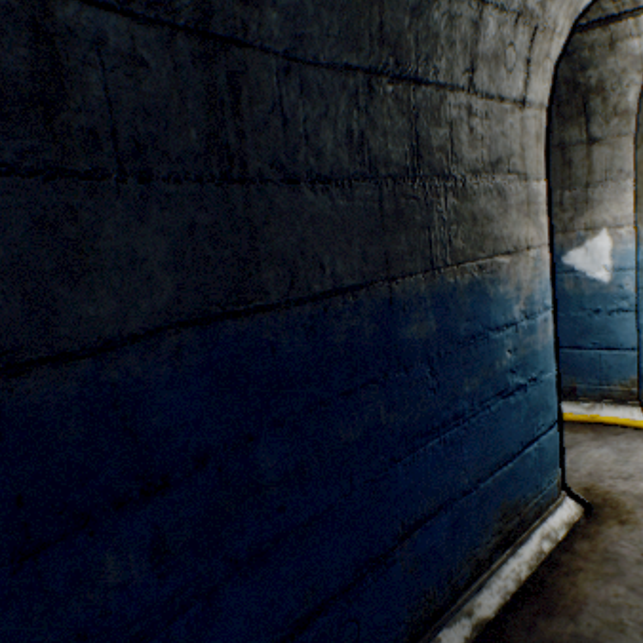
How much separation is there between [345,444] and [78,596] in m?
0.92

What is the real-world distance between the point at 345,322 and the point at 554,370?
174 cm

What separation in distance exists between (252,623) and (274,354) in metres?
0.75

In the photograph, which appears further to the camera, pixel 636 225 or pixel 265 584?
pixel 636 225

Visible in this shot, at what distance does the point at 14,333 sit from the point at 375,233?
3.98 feet

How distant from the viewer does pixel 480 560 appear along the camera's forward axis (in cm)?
263

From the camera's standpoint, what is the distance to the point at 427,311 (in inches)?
91.9

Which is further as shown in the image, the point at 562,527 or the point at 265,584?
the point at 562,527

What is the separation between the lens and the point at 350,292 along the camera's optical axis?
202 cm

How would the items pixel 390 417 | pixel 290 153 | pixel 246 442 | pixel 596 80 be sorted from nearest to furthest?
pixel 246 442
pixel 290 153
pixel 390 417
pixel 596 80

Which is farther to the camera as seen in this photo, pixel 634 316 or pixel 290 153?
pixel 634 316

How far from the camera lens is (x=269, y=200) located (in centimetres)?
177

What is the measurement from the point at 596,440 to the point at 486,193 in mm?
2725

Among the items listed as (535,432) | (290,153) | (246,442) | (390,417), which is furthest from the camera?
(535,432)

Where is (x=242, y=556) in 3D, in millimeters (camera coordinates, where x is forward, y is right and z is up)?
(1650, -206, -643)

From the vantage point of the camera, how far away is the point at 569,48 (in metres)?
4.33

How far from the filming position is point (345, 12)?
196 centimetres

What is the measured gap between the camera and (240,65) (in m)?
1.69

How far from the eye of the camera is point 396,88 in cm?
218

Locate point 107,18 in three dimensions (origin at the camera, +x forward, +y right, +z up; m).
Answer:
(1.41, -0.42, 0.61)

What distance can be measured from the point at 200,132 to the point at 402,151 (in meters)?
0.86

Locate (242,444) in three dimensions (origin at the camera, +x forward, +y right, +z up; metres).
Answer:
(1.67, -0.20, -0.34)

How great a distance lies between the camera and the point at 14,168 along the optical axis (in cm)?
124
